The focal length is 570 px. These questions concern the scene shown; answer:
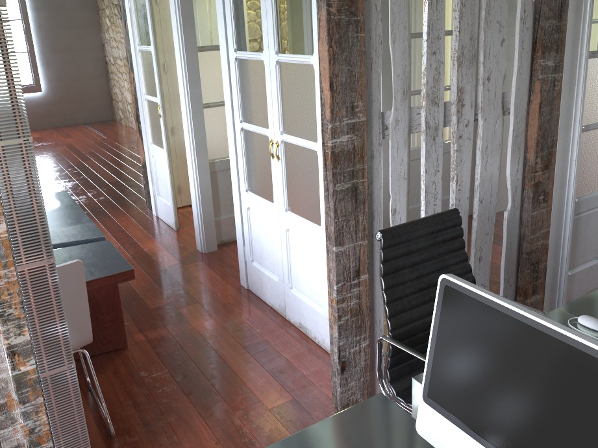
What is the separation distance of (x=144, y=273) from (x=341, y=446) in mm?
3134

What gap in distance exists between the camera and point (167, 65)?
534 cm

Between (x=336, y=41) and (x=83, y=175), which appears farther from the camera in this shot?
(x=83, y=175)

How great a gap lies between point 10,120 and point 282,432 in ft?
5.78

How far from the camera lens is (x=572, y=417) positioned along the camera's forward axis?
109cm

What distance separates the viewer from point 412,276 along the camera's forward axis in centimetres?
223

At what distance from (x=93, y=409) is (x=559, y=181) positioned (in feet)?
8.87

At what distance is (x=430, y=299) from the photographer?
2.27m

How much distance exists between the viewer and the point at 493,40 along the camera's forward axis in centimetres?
264

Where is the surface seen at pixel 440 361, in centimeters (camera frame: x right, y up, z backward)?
(33, -32, -136)

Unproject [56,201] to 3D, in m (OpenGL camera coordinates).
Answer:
(-1.67, 0.15, -3.96)

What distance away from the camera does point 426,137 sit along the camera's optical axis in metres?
2.58

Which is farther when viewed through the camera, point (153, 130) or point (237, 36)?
point (153, 130)

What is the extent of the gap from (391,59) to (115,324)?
214 cm

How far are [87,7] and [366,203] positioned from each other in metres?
9.92

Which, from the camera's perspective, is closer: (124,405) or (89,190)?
(124,405)

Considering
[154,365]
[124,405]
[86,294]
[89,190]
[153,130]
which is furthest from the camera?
[89,190]

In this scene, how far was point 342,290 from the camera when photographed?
2497mm

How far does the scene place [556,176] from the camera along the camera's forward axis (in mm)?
3101

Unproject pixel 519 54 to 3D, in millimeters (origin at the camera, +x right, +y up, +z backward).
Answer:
(1076, 828, -2755)

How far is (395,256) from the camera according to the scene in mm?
2181

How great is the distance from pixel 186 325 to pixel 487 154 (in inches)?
81.1

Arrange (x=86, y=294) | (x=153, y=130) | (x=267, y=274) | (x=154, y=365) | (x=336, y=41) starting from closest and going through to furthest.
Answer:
(x=336, y=41) → (x=86, y=294) → (x=154, y=365) → (x=267, y=274) → (x=153, y=130)
